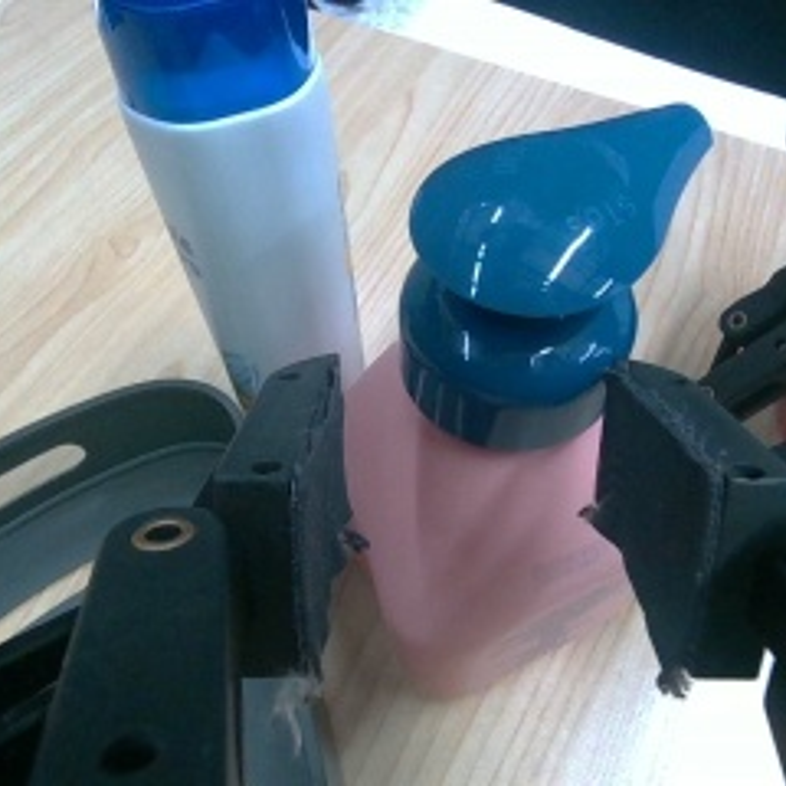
If you stretched a string from the glossy blue teardrop-shaped cap located at x=542, y=214 straight to the white bottle located at x=214, y=57, how long would it be (inches)? A rough figure will do.
In the real scene, the glossy blue teardrop-shaped cap located at x=542, y=214 and the white bottle located at x=214, y=57 are separated by 2 inches, point to point.
